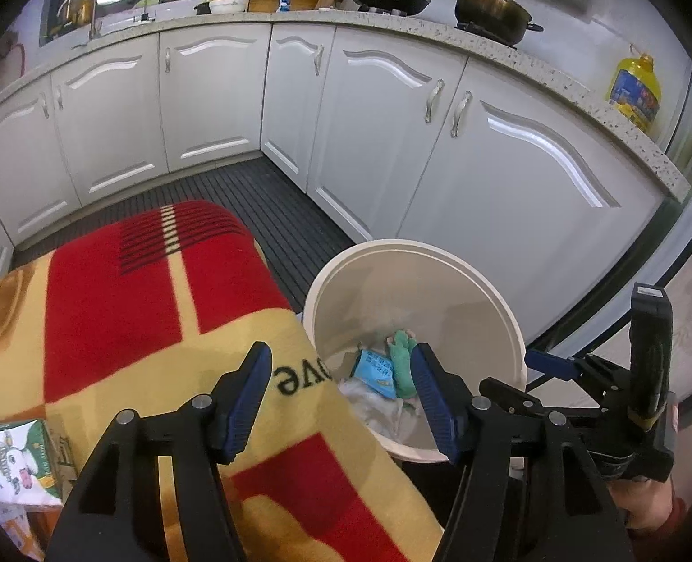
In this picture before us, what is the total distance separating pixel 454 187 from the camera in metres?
0.54

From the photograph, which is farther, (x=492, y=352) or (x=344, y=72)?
(x=344, y=72)

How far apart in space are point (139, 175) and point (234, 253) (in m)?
1.16

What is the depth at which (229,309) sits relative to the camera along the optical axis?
167 millimetres

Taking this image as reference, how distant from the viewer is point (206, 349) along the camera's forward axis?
14.6 centimetres

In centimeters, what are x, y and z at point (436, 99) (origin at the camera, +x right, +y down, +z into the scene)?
(19.4, -38.5, 47.5)

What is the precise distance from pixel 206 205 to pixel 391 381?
37.1cm

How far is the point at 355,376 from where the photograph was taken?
413 millimetres

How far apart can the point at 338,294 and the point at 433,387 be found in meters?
0.25

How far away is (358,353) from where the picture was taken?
1.553 ft

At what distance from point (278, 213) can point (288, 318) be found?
90.6 centimetres

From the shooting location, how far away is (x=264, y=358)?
0.11m

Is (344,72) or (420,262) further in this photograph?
(344,72)

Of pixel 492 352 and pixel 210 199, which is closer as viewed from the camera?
pixel 492 352

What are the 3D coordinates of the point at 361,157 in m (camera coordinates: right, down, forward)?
(0.046, -0.349, 0.732)

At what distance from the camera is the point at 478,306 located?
35.3 cm

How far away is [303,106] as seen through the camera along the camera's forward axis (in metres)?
0.84

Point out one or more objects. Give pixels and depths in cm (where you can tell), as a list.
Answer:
- milk carton [16, 460]
- dark ribbed floor mat [272, 198]: 106.5 cm
